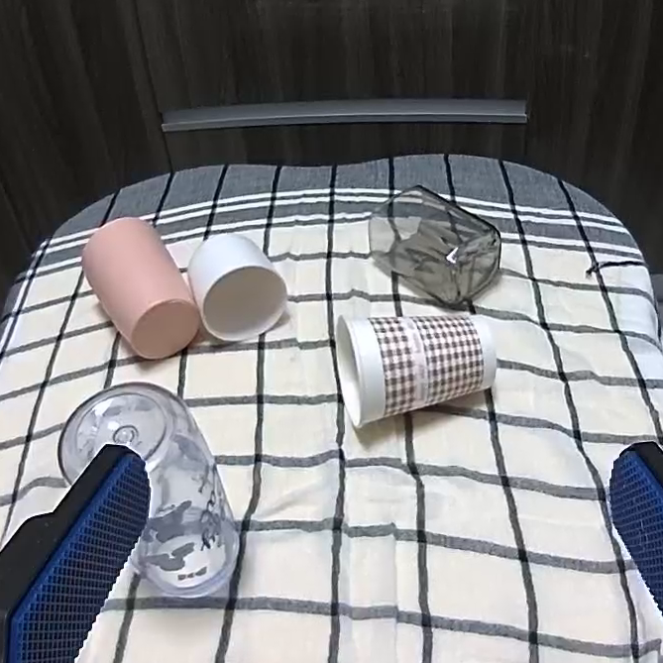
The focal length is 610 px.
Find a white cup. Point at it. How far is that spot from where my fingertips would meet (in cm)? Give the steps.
Where the fingertips would meet: pixel (384, 448), depth ~ 12.9 cm
White cup: pixel (237, 287), depth ~ 43.8 cm
Forward = object depth - fingertip depth = 43.8 - 12.9 = 30.9 cm
Right of the fingertips ~ -10.5 cm
Down from the fingertips ~ -3.1 cm
Distance = sqrt(forward**2 + right**2 + down**2) = sqrt(30.9**2 + (-10.5)**2 + (-3.1)**2) = 32.8 cm
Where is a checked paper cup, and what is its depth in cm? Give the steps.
Position in the image: (418, 367)
Opposite edges: (410, 316), (425, 408)
Size in pixels = sqrt((425 - 410)**2 + (408 - 316)**2) = 93 px
Physical size ~ 5.9 cm
Depth = focal length * physical size / size in pixels = 610 * 5.9 / 93 = 38.7 cm
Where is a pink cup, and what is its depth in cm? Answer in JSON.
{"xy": [138, 285], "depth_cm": 42.9}
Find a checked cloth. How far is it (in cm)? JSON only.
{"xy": [418, 642], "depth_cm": 28.0}
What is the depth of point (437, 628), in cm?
28.6
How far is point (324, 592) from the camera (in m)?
0.30
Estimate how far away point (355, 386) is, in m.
0.42
